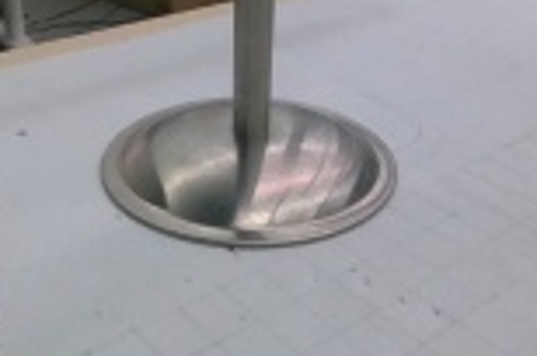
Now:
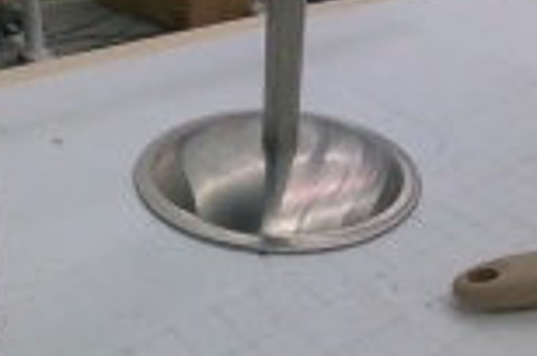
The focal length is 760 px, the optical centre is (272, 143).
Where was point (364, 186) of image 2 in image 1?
[339, 176]
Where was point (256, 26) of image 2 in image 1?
[226, 13]
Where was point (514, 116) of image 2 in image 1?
[493, 102]
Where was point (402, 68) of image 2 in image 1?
[380, 53]
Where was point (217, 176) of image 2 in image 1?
[188, 167]
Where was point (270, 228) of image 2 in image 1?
[240, 221]
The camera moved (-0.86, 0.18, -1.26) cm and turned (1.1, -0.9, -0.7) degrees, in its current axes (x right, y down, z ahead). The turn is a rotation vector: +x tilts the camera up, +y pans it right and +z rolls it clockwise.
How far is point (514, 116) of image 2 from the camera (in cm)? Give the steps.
Match in image 1: (493, 102)
Lens distortion: small
With the camera's turn undone = (493, 102) rotated by (-1.1, 0.9, 0.7) degrees = (506, 119)
Parallax in x = 506 - 514 = -8 px, too small to triangulate
Estimated depth ≈ 48.4 cm
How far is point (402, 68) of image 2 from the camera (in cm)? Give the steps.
Match in image 1: (380, 53)
Lens distortion: small
With the camera's turn undone = (380, 53) rotated by (-1.1, 0.9, 0.7) degrees = (393, 69)
Parallax in x = 393 - 402 = -9 px, too small to triangulate
Estimated depth ≈ 55.6 cm
